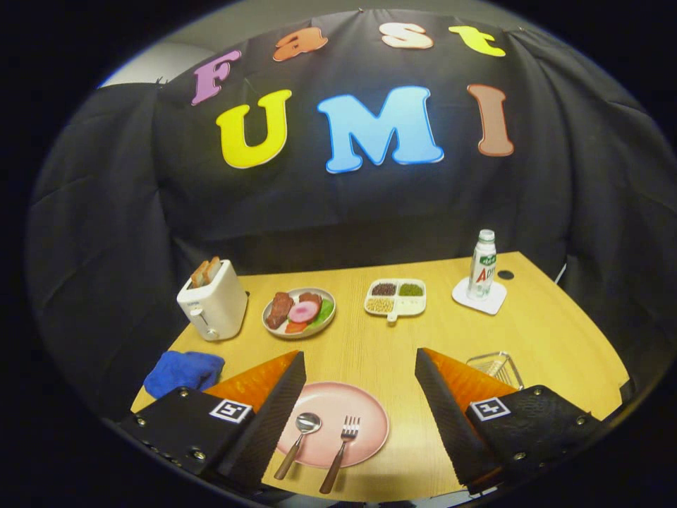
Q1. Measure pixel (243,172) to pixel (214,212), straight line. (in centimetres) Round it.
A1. 22 centimetres

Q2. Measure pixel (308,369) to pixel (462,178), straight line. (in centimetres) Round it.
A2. 76 centimetres

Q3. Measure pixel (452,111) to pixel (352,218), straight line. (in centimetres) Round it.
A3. 54 centimetres

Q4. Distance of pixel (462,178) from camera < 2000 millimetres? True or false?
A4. true

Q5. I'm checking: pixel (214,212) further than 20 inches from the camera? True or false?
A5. true

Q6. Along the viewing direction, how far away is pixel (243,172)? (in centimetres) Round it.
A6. 72 centimetres

